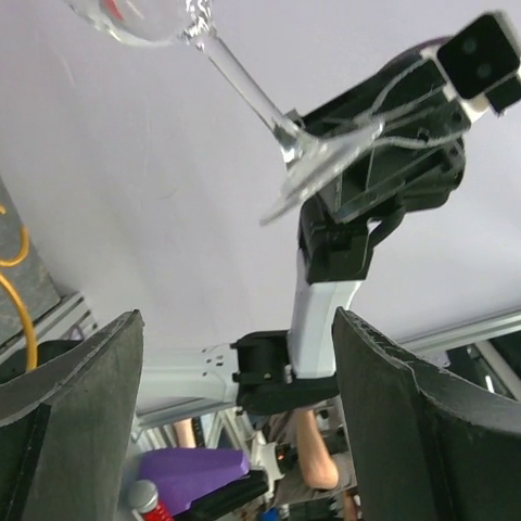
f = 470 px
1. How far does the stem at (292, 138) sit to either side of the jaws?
About 24 millimetres to the right, I think.
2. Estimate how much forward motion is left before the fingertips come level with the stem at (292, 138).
Still 93 millimetres.
